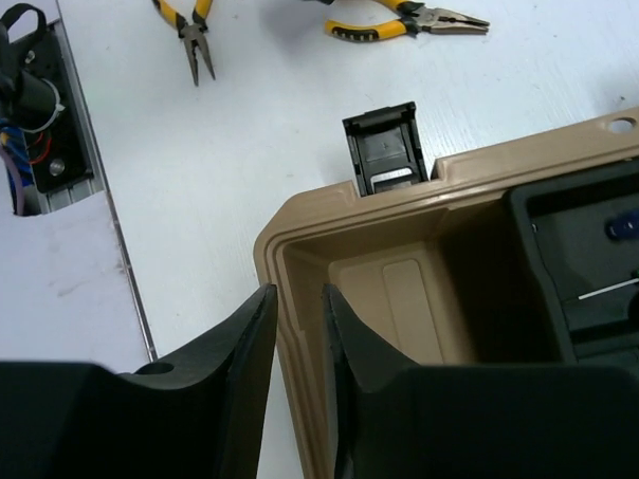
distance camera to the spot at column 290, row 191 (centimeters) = 43.9
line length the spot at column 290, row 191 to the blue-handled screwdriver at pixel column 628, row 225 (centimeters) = 29.1
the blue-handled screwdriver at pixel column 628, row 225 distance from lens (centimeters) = 26.1
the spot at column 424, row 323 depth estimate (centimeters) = 39.8
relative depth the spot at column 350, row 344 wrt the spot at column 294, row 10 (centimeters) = -37.5
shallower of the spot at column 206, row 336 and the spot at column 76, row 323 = spot at column 206, row 336
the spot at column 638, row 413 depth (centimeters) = 3.1
